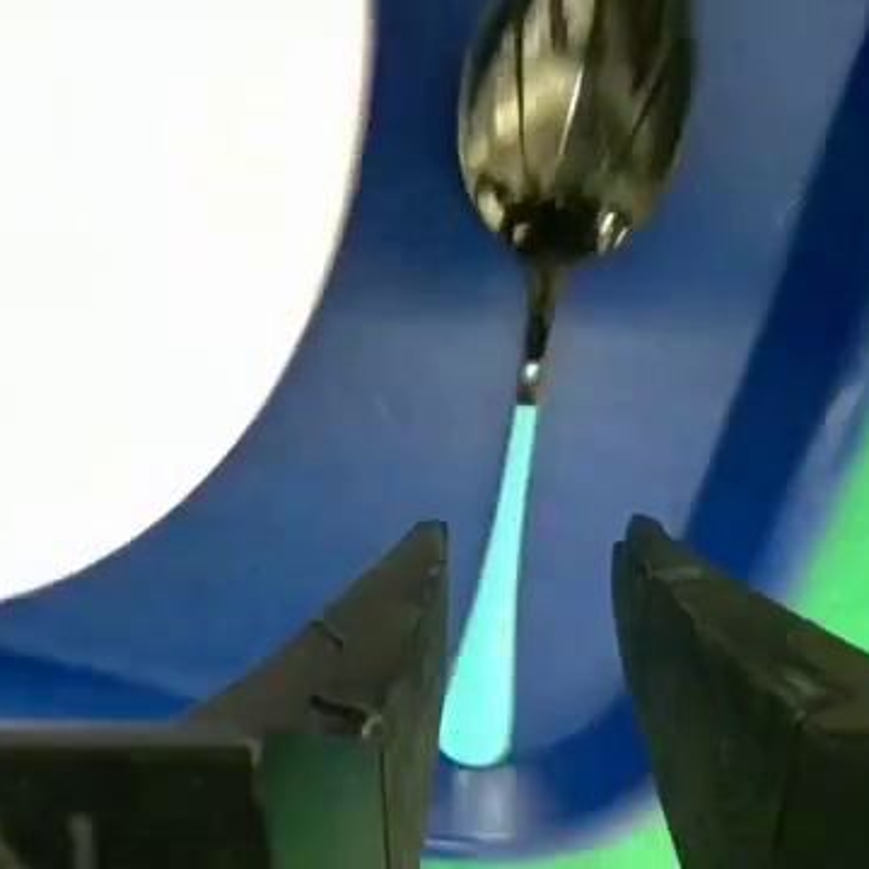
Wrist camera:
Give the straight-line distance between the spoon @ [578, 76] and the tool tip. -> 0.08 metres away.
